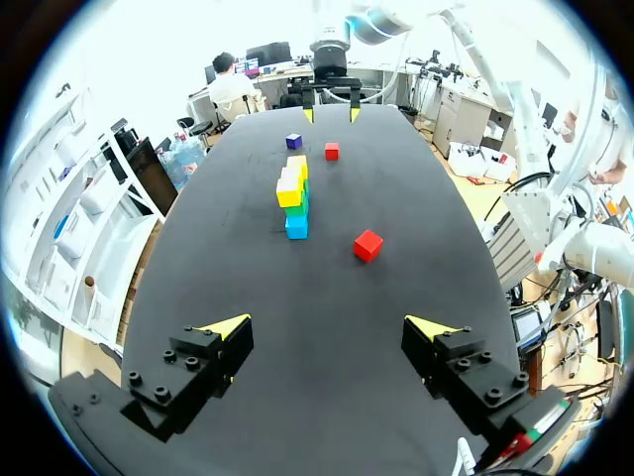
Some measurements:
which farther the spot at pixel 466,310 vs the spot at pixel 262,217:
The spot at pixel 262,217.
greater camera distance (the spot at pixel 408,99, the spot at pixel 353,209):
The spot at pixel 408,99.
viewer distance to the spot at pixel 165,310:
26.3 cm.
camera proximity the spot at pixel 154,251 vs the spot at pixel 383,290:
The spot at pixel 383,290.
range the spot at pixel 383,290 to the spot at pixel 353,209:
15.8 cm.
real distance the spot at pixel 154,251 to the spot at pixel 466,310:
58.9 cm.
